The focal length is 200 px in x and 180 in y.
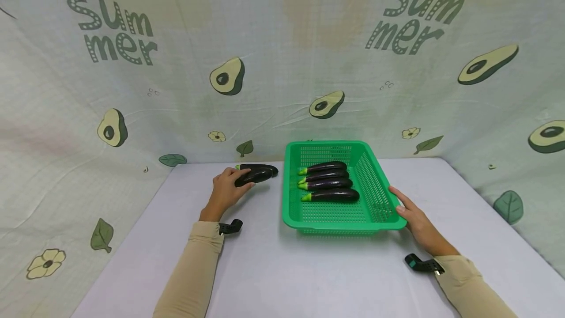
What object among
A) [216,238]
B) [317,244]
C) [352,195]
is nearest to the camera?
[216,238]

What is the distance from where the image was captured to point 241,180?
56.7 centimetres

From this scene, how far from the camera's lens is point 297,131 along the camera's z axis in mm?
650

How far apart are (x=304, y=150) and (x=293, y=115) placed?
0.165 m

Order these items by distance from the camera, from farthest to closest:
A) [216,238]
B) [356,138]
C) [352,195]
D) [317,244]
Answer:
[356,138] → [352,195] → [317,244] → [216,238]

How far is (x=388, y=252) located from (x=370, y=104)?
422 millimetres

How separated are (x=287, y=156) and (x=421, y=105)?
0.411 metres

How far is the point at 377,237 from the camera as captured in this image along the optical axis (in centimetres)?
50.7

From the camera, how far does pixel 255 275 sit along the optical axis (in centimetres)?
43.8

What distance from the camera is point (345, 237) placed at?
515mm

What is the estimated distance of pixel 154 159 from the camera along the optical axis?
675 mm

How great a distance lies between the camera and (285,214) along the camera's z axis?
0.454 meters

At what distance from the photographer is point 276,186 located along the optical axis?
0.672 meters

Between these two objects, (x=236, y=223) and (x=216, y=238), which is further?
(x=236, y=223)

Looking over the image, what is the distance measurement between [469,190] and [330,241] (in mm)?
482

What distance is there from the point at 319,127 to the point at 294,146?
0.108 m

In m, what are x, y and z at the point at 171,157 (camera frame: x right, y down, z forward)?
(-0.406, -0.008, 0.742)

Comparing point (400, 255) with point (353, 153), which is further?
point (353, 153)

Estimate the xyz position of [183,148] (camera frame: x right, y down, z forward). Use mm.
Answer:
(-354, -42, 727)

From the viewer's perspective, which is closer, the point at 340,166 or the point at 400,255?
the point at 400,255

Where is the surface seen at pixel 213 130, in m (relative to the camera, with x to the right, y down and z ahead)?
(-0.219, -0.103, 0.647)

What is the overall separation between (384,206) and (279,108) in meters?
0.394

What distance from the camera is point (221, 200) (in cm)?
50.0
